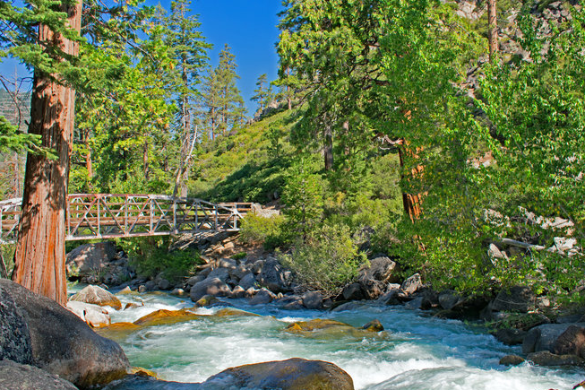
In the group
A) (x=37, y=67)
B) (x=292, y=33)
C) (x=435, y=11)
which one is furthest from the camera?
(x=292, y=33)

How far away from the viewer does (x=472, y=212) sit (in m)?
8.47

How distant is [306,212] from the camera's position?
1680 cm

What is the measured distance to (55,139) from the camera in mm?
7550

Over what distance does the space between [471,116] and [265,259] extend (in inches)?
459

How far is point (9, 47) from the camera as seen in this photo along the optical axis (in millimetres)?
5875

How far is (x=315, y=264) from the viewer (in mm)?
13418

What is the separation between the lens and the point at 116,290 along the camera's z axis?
18436 millimetres

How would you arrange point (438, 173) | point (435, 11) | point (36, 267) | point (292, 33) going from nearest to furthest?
point (36, 267), point (438, 173), point (435, 11), point (292, 33)

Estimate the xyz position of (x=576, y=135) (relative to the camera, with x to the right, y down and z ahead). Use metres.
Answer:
(4.35, -0.90, 6.63)

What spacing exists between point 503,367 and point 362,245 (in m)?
9.24

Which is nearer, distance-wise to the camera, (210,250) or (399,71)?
(399,71)

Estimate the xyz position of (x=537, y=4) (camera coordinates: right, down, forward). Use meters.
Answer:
(17.62, -13.74, 31.28)

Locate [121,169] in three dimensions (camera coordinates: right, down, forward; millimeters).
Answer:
(-8586, -1304, 22408)

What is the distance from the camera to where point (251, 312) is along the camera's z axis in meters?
11.9

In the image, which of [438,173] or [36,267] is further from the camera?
[438,173]

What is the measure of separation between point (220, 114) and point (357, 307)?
177 feet

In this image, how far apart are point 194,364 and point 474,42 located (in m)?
11.6

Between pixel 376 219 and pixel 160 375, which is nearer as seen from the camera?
pixel 160 375

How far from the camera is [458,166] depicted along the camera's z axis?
879 cm

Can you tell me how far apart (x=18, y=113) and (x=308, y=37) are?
9926mm

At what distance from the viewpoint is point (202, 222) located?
20607 millimetres

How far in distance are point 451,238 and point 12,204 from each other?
16026 mm
